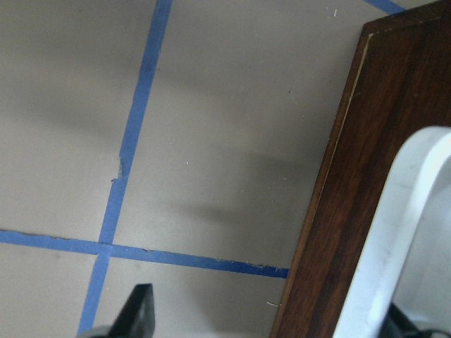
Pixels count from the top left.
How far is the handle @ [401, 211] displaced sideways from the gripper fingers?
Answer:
Estimate: 62 millimetres to the right.
